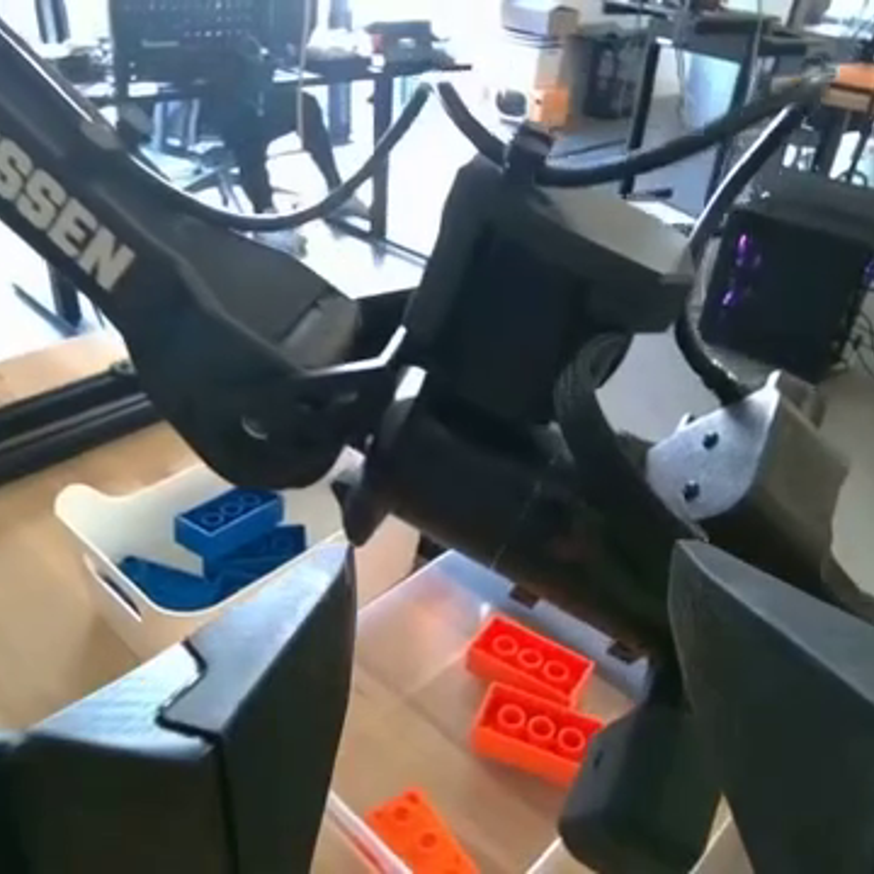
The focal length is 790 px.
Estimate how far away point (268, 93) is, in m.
2.478
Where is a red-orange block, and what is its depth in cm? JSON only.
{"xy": [515, 656], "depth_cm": 44.9}
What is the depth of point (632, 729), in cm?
24.1
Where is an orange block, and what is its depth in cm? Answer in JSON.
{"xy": [409, 824], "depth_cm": 35.8}
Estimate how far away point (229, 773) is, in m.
0.060
